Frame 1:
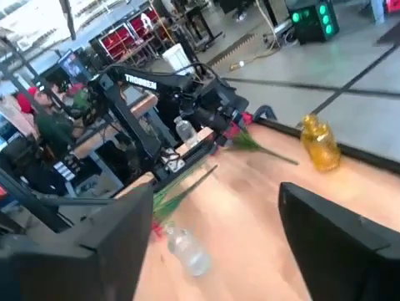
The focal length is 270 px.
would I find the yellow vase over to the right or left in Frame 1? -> Right
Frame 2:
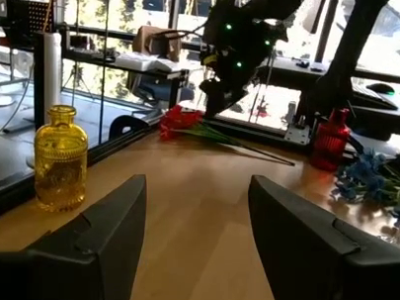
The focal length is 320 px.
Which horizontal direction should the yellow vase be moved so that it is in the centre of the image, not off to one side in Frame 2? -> Right
